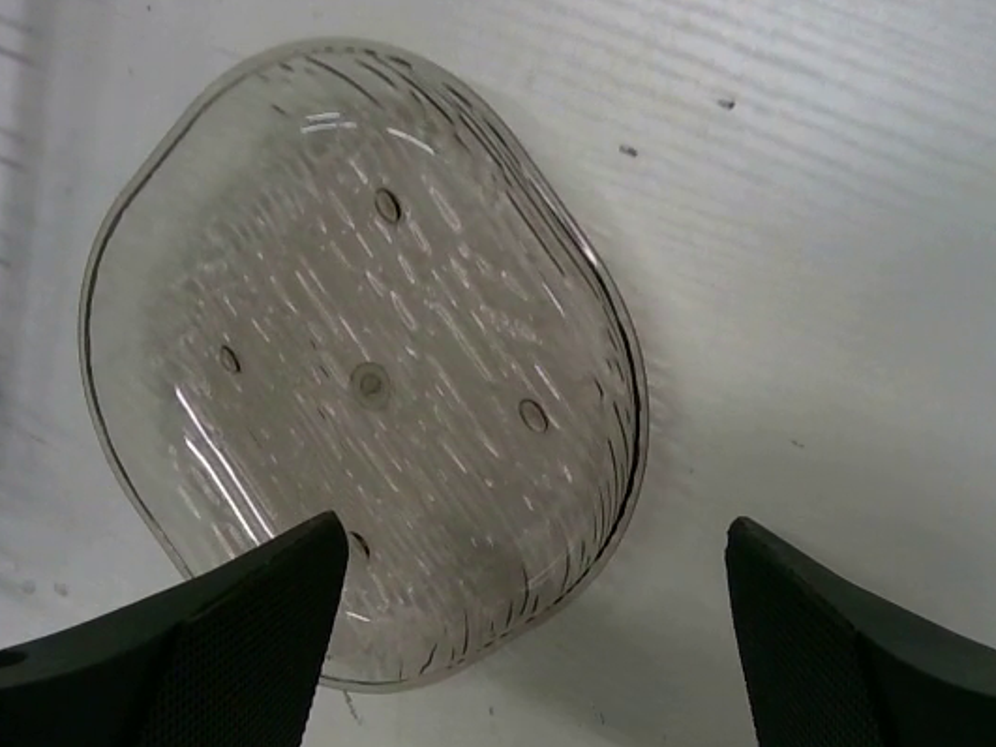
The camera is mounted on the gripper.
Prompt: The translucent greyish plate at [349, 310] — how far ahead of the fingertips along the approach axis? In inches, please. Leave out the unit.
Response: 2.6

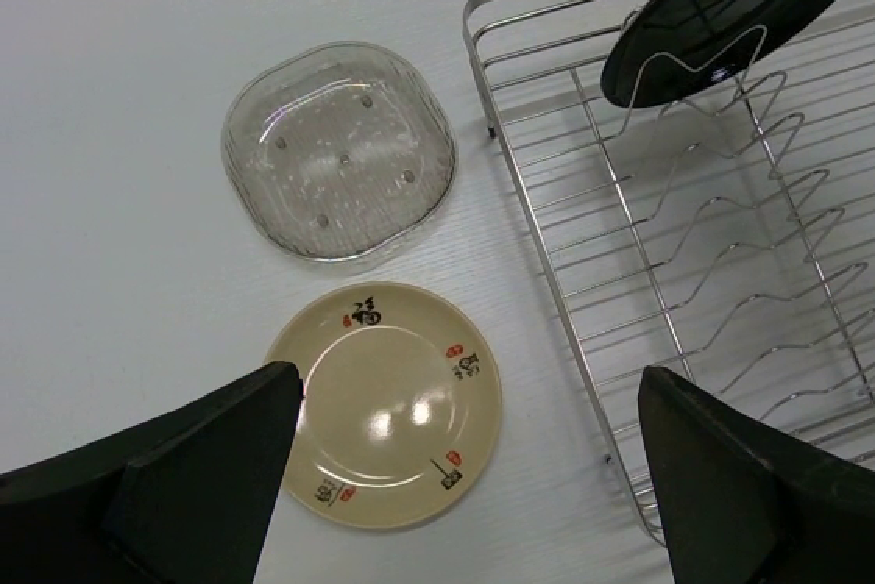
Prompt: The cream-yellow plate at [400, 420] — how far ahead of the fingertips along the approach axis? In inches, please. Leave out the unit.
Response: 4.3

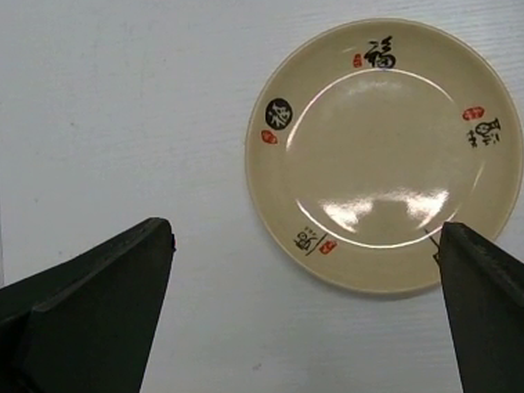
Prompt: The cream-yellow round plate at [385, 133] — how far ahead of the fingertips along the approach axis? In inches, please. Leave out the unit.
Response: 5.2

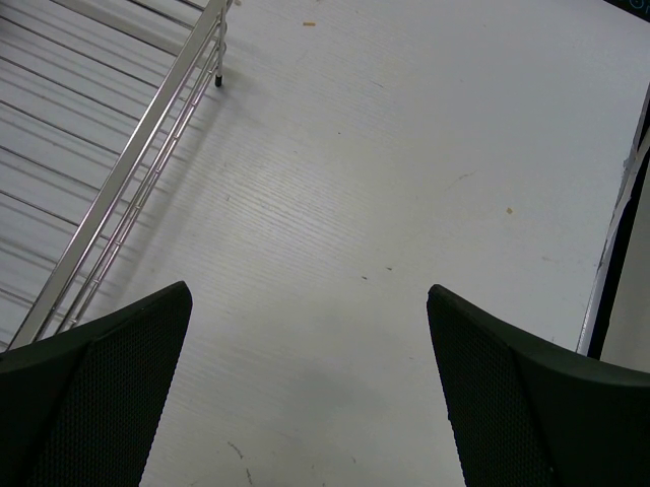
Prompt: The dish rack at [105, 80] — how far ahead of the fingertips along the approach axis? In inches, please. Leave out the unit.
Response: 9.1

